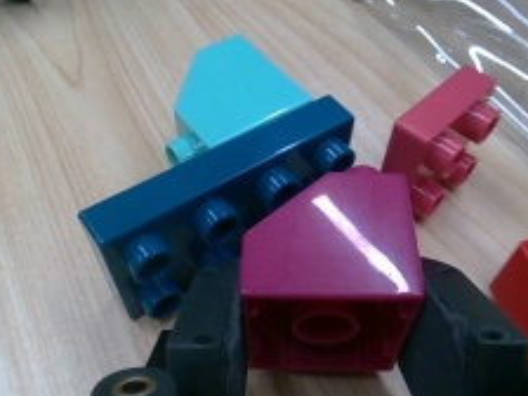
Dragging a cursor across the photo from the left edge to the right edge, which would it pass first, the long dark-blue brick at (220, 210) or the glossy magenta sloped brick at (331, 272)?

the long dark-blue brick

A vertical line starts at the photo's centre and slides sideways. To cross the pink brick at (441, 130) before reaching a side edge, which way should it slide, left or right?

right

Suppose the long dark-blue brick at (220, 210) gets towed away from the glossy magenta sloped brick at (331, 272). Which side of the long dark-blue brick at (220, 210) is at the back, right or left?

right

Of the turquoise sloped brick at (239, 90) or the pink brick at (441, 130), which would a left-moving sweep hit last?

the turquoise sloped brick

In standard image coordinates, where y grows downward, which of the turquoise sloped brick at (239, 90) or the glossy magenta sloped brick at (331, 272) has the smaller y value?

the turquoise sloped brick

